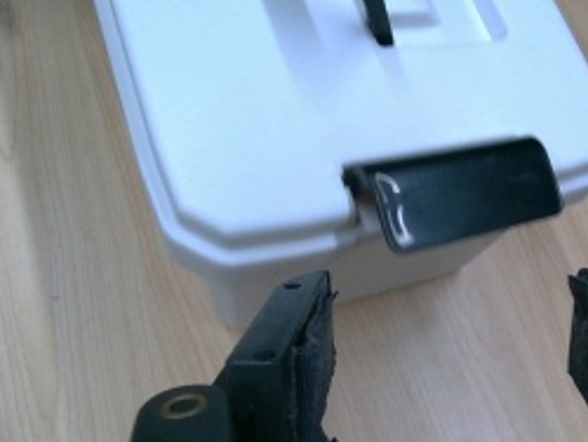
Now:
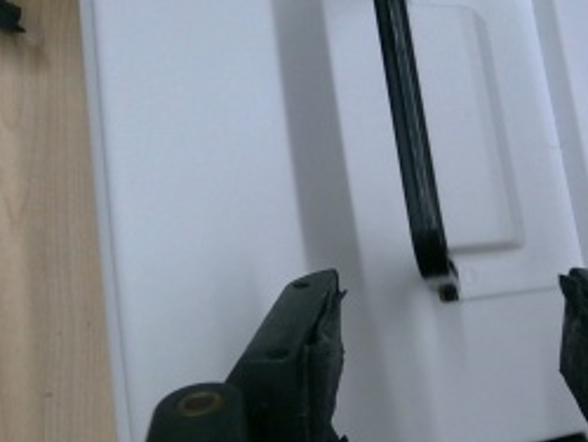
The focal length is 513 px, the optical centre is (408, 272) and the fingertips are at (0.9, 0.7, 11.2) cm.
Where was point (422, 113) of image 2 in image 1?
out of view
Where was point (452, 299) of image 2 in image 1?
[388, 44]
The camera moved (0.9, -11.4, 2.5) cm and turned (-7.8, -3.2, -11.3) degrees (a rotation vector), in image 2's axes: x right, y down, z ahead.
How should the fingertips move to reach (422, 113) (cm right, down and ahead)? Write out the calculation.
Same point in image 1: out of view, so can't triangulate
Depth: about 15.1 cm
Right of the camera = (x - centre x) * depth / focal length = (422 - 408) * 15.1 / 513 = 0.4 cm
Down from the camera = (y - centre y) * depth / focal length = (113 - 272) * 15.1 / 513 = -4.7 cm
Offset = (right, down, depth) - fingertips = (0.4, -4.7, 15.1) - (0.9, 0.7, 11.2) = (-0.5, -5.4, 3.9) cm
Would the fingertips close on that exact spot? no
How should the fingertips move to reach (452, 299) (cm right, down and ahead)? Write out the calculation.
Same point in image 1: (388, 44)
Lens distortion: small
Without the rotation = (388, 44) rotated by (7.8, 3.2, 11.3) degrees = (472, -42)
Parallax in y = -42 - 299 = -341 px
Pixels from centre = -42 - 272 = -314 px
Depth = (focal length * move down - pixels from centre * move ahead) / parallax = (513 * (-11.4) - (-314) * 2.5) / (-341) = (-5848.2 - (-785)) / (-341) = -5063.2 / (-341) = 14.8 cm
Right of the camera = (x - centre x) * depth / focal length = (452 - 408) * 14.8 / 513 = 1.3 cm
Down from the camera = (y - centre y) * depth / focal length = (299 - 272) * 14.8 / 513 = 0.8 cm
Offset = (right, down, depth) - fingertips = (1.3, 0.8, 14.8) - (0.9, 0.7, 11.2) = (0.4, 0.1, 3.6) cm
Would the fingertips close on that exact spot? no
